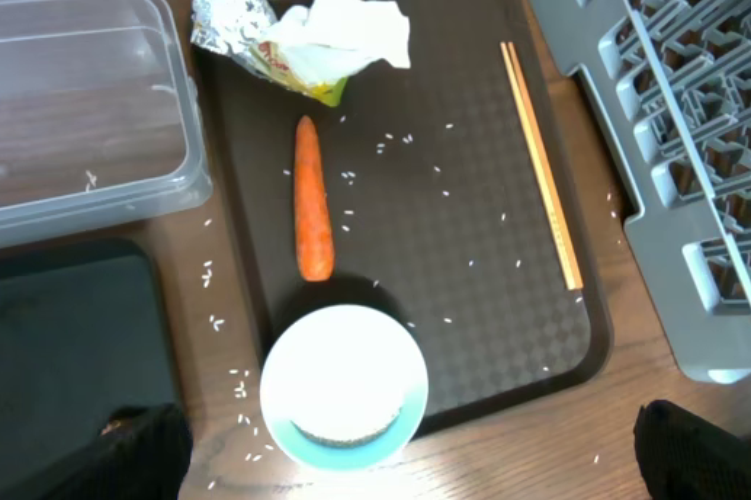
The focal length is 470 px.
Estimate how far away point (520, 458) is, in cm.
40.7
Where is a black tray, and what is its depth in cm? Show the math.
Position in the image: (522, 346)
Edge pixels: (368, 68), (457, 422)
Size in the image = √((457 - 368)² + (422 - 68)²) = 365 px
Real size ≈ 31.6 cm
Depth = focal length · real size / size in the image = 470 · 31.6 / 365 = 40.7 cm
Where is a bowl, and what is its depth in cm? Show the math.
Position in the image: (344, 346)
Edge pixels: (260, 388), (427, 388)
Size in the image = 427 - 260 = 167 px
Real size ≈ 12.0 cm
Depth = focal length · real size / size in the image = 470 · 12.0 / 167 = 33.8 cm
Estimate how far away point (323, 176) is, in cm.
39.0
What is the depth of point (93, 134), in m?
0.369
